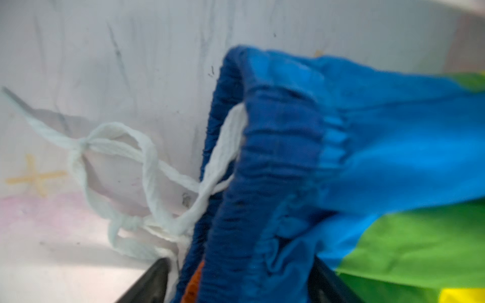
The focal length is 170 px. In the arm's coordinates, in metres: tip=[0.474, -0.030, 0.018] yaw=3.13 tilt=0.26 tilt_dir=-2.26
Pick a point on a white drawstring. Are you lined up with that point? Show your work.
White drawstring: at (146, 183)
Going straight down, the gripper lands at: (233, 252)
Error right in the image ≈ -0.042 m
Error up in the image ≈ 0.044 m
Image right, in the arm's axes = (cos(yaw), sin(yaw)) = (cos(3.13), sin(3.13)) = (-1.000, 0.012)
Image up, in the arm's axes = (-sin(yaw), cos(yaw)) = (-0.012, -1.000)
Move = error right × image right + error up × image up = -0.042 × (-1.000, 0.012) + 0.044 × (-0.012, -1.000) = (0.041, -0.045) m
Target = tip + move = (0.474, -0.030) + (0.041, -0.045) = (0.515, -0.075) m
Distance to move = √(0.041² + (-0.045)²) = 0.061 m
Lined up (within 0.02 m)? 0.061 ≥ 0.02, so no
